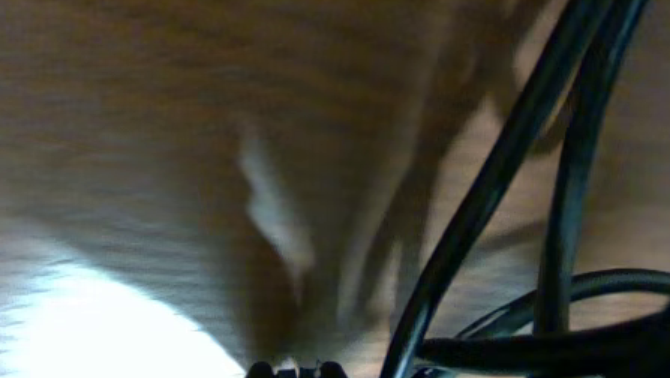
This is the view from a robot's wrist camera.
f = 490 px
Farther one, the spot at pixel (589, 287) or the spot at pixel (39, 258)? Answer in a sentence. Between the spot at pixel (39, 258) and the spot at pixel (589, 287), the one that lies farther from the camera is the spot at pixel (589, 287).
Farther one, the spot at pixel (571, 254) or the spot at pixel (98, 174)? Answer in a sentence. Between the spot at pixel (98, 174) and the spot at pixel (571, 254), the one that lies farther from the camera is the spot at pixel (571, 254).
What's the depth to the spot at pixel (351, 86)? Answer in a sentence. The spot at pixel (351, 86) has a depth from the camera of 6.6 cm.
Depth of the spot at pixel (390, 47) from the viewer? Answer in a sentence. In camera coordinates, the spot at pixel (390, 47) has a depth of 6.5 cm.
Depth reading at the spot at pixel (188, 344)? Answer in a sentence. Seen from the camera, the spot at pixel (188, 344) lies at a depth of 8.5 cm.
